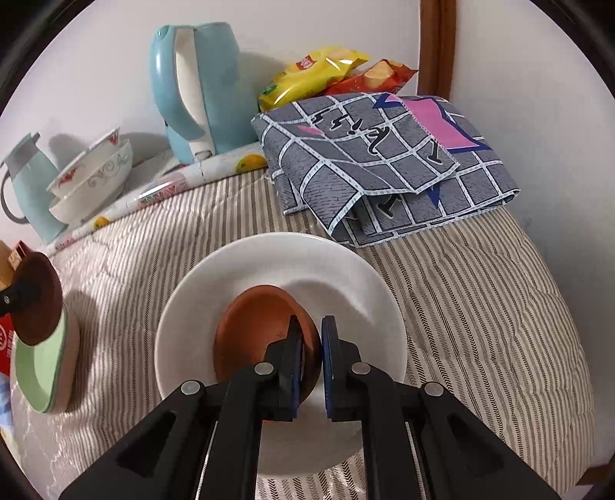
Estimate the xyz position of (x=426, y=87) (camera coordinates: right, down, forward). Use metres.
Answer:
(0.243, -0.373, 0.361)

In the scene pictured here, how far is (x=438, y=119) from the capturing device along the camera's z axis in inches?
8.51

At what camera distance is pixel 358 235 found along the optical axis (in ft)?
0.637

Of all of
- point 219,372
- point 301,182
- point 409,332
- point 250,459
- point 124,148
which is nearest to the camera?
point 250,459

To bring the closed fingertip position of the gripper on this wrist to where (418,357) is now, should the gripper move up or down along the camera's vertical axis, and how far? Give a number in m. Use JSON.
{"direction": "down", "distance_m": 0.029}

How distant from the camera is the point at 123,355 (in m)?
0.149

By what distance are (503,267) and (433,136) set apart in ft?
0.512

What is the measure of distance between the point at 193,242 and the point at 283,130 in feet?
0.457

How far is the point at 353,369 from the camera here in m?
0.077

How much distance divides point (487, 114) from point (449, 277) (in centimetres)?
36.1

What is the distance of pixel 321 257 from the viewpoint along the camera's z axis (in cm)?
12.7

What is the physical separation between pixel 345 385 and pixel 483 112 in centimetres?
48.6

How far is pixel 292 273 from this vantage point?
0.446ft

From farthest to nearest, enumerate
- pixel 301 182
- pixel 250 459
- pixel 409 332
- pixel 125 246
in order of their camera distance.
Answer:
pixel 125 246 → pixel 301 182 → pixel 409 332 → pixel 250 459

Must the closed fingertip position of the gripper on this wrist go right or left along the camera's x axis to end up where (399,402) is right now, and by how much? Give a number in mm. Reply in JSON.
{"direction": "right", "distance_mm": 25}

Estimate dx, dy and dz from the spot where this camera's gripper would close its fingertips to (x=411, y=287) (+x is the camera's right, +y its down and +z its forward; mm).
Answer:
(75, -17, 42)

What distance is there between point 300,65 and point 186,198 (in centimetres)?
27.1

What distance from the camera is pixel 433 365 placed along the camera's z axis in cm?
13.5

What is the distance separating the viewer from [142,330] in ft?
0.534

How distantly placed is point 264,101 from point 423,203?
260mm

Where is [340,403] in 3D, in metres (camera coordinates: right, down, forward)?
(0.009, 0.045, 0.065)

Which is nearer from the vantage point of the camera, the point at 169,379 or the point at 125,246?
the point at 169,379

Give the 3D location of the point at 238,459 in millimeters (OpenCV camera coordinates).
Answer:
(-18, 48, 40)

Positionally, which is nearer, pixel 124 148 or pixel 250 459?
pixel 250 459

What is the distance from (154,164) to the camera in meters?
0.336

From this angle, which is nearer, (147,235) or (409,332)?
(409,332)

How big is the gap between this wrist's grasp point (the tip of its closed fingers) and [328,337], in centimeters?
3.2
